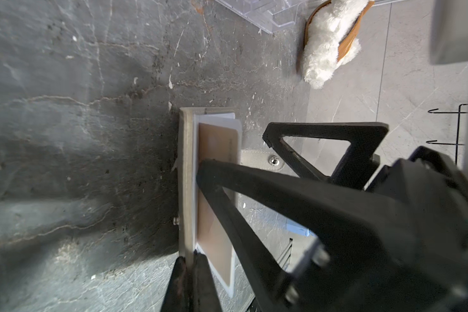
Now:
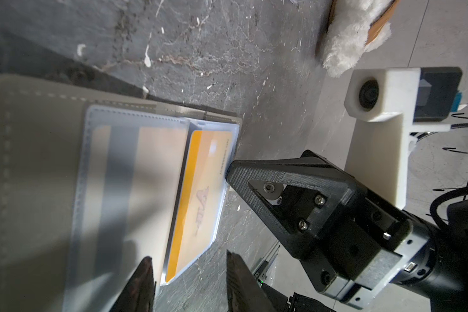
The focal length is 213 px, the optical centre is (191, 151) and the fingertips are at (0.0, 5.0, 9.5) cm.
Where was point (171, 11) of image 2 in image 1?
[183, 52]
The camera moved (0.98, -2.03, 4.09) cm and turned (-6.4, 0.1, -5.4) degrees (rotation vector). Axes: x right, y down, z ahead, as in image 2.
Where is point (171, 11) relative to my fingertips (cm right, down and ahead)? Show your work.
Same point in image 1: (183, 52)
Lens distortion: small
With the camera's turn undone = (183, 52) rotated by (6.4, -0.1, 5.4) degrees = (193, 21)
Shift in x = 193 − 171 = 22 px
Pixels from centre = 193 − 191 = 2 px
Depth = (focal length × move right − pixels from centre × move ahead) / shift = (213 × 0.98 − 2 × 4.09) / 22 = (208.74 − 8.18) / 22 = 200.56 / 22 = 9.1 cm
Right of the camera ≈ -0.9 cm
Down from the camera ≈ -5.6 cm
Offset = (right, down, depth) − fingertips = (-0.9, -5.6, 9.1) − (0.0, 5.0, 9.5) = (-0.9, -10.6, -0.4) cm
Between the fingers? no
